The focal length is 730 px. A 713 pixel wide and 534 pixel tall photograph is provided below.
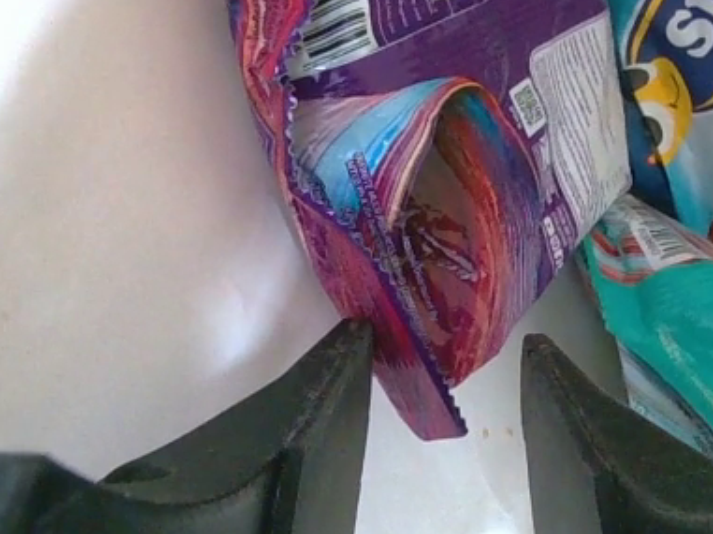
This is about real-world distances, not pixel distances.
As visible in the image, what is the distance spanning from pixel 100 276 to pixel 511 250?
89 mm

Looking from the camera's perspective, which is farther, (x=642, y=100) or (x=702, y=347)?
(x=642, y=100)

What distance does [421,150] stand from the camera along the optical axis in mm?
145

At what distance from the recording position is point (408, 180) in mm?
143

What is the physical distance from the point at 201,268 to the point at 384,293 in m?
0.042

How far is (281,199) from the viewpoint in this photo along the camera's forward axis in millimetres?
172

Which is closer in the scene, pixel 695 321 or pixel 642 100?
pixel 695 321

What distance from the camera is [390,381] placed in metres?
0.158

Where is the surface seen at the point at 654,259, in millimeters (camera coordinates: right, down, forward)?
(83, -2, 196)

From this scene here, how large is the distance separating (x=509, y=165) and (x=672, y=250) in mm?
61

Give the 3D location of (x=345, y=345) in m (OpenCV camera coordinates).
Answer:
(-0.002, 0.014, 0.133)

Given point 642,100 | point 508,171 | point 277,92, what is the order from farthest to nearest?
1. point 642,100
2. point 508,171
3. point 277,92

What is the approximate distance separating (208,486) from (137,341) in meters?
0.084

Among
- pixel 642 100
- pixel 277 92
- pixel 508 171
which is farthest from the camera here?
pixel 642 100

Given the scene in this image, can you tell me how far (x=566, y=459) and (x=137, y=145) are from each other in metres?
0.109

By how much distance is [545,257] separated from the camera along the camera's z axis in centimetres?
18.5

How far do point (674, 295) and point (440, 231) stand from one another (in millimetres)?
75

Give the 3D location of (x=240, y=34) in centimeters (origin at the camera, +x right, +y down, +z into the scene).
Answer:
(-2.3, -4.6, 14.7)

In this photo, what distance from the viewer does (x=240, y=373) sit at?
0.529 feet

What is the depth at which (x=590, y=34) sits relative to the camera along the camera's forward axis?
20.1 cm

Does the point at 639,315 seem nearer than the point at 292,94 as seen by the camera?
No

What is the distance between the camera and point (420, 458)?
185 millimetres

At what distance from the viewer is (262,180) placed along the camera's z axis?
170 mm
